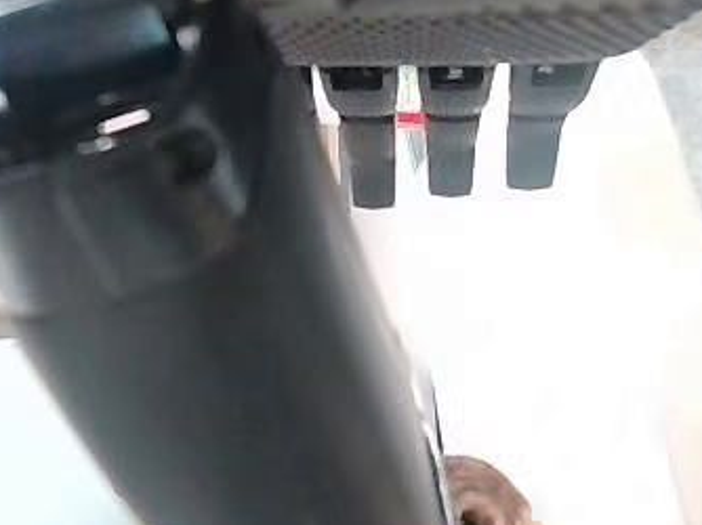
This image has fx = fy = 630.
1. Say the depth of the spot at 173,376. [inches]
That's 2.5 in.
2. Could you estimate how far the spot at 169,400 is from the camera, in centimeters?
The spot at 169,400 sits about 6.4 cm away.
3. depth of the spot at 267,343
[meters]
I'd say 0.065 m.
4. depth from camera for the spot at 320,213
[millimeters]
The depth is 65 mm.
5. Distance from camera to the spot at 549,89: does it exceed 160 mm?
no
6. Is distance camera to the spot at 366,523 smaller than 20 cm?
yes
